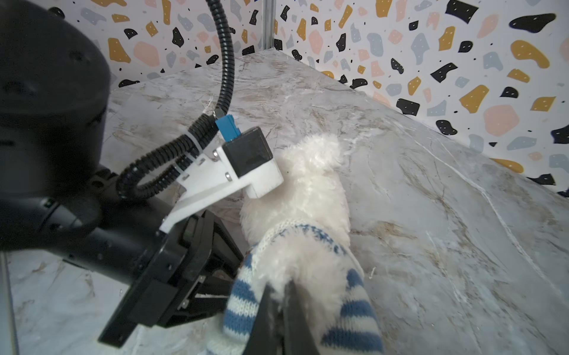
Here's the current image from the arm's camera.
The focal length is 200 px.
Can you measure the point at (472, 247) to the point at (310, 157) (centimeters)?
I'd say 30.6 centimeters.
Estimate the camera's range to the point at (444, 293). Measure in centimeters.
About 24.6 centimeters from the camera.
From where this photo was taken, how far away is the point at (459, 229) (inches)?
Close to 12.1 inches.
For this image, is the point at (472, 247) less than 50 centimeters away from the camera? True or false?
True
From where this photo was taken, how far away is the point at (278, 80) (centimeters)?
The camera is 56.2 centimeters from the point at (278, 80).
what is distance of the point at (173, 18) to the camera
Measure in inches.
The depth is 20.7 inches.
